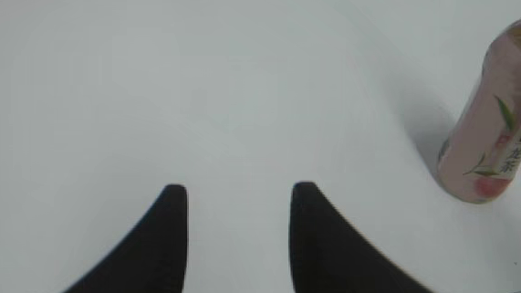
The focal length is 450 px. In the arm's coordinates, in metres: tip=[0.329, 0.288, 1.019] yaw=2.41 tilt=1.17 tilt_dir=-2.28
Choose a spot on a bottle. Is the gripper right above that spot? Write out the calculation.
Bottle: pixel (479, 158)
Going straight down, the gripper lands: below the picture
Offset right in the picture ~ 0.199 m
Offset up in the picture ~ 0.175 m
Picture right, in the arm's axes = (cos(yaw), sin(yaw)) = (cos(2.41), sin(2.41)) = (-0.744, 0.668)
Picture up, in the arm's axes = (-sin(yaw), cos(yaw)) = (-0.668, -0.744)
Move = offset right * picture right + offset up * picture up = 0.199 * (-0.744, 0.668) + 0.175 * (-0.668, -0.744) = (-0.265, 0.003) m
Goal = tip + move = (0.329, 0.288) + (-0.265, 0.003) = (0.064, 0.291) m
Distance to move = sqrt((-0.265)**2 + 0.003**2) = 0.265 m
Lined up (within 0.02 m)? 0.265 >= 0.02, so no
